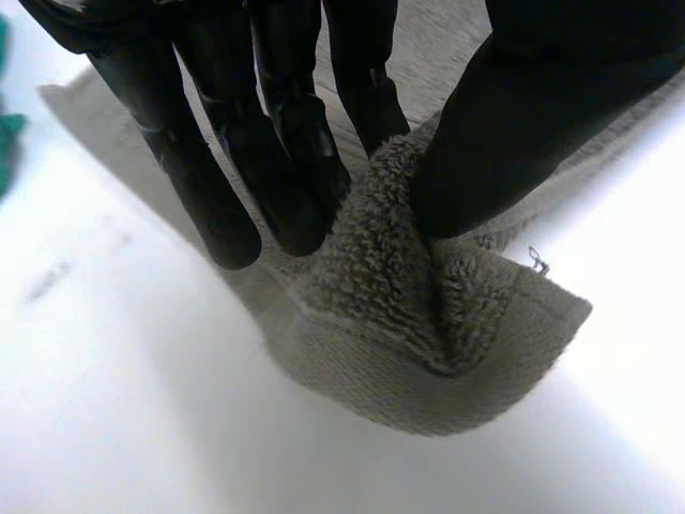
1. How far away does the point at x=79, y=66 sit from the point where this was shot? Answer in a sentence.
Measured from the camera, the point at x=79, y=66 is 32.1 cm away.
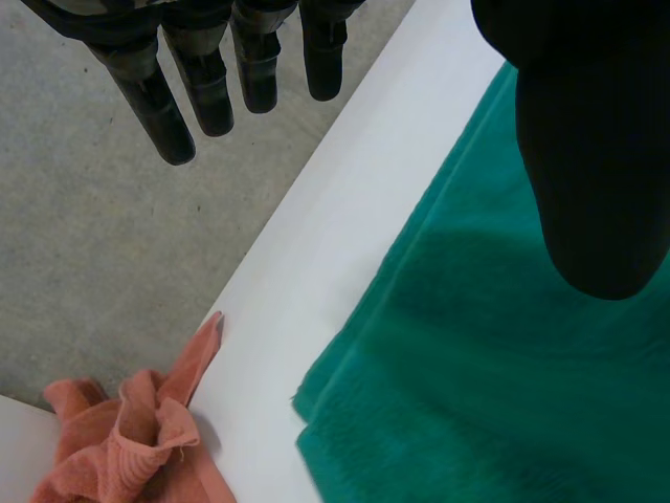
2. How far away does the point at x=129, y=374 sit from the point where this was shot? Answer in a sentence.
Measured from the camera, the point at x=129, y=374 is 62.1 cm away.
